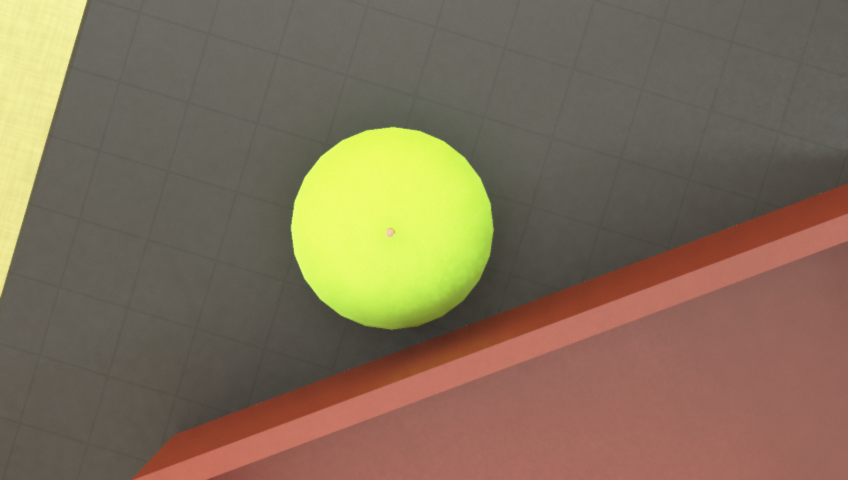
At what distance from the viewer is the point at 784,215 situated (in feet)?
1.554

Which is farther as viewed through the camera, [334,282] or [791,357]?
[791,357]

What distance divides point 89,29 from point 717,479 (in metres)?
0.250

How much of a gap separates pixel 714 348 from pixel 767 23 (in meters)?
0.106

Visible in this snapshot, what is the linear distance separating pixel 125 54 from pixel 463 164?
0.120 metres

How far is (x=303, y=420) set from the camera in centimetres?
42.4

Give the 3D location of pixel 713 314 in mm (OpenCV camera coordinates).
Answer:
(93, 24, 495)

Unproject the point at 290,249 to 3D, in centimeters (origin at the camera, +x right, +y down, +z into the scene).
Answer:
(-4.3, 0.3, 49.7)

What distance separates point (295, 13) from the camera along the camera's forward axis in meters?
0.494

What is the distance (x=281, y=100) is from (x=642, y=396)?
15.1 cm

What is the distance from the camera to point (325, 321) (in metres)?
0.498

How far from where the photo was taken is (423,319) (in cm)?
45.9

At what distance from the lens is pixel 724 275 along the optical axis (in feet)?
1.386

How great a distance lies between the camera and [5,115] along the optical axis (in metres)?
1.349

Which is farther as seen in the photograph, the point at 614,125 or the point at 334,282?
the point at 614,125

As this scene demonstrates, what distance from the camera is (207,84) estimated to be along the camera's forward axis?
1.625ft

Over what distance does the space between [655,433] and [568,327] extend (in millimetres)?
90

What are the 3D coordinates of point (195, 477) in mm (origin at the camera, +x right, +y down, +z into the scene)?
(-63, 66, 425)

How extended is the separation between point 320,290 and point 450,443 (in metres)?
0.076

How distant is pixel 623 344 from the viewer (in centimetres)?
49.6
